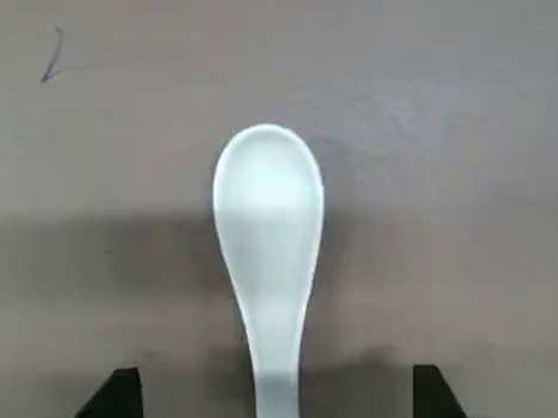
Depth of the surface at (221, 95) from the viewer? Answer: I'd say 16.5cm.
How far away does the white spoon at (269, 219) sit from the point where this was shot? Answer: Close to 15.7cm.
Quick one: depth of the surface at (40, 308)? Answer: Looks like 17.2cm.
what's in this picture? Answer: a white spoon lies on a plain greyish-brown surface, with the dark tips of a gripper showing at the bottom edge.
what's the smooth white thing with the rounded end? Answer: a spoon
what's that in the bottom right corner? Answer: it's a black gripper finger.
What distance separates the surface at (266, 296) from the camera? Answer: Roughly 15.8cm.
